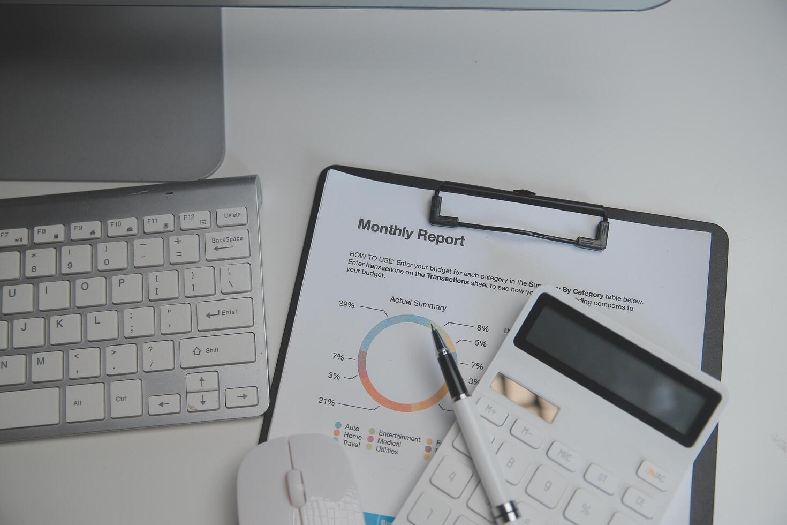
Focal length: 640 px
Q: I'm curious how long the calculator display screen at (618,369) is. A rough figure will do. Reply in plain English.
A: Taking its longest dimension, the calculator display screen at (618,369) measures about 0.10 m.
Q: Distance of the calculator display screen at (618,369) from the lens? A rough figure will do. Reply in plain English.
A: The calculator display screen at (618,369) appears at a camera distance of 0.32 m.
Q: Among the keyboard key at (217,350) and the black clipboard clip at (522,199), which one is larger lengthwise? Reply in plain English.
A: Judging true size, the larger of the keyboard key at (217,350) and the black clipboard clip at (522,199) is the black clipboard clip.
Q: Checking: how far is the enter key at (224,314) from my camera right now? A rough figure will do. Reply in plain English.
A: The distance from the camera to the enter key at (224,314) is 0.33 m.
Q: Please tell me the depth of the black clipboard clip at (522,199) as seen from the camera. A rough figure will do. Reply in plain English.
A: In camera coordinates, the black clipboard clip at (522,199) has a depth of 0.35 m.
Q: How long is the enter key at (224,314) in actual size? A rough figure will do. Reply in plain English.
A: Judging from the image, the enter key at (224,314) is about 0.03 m long.
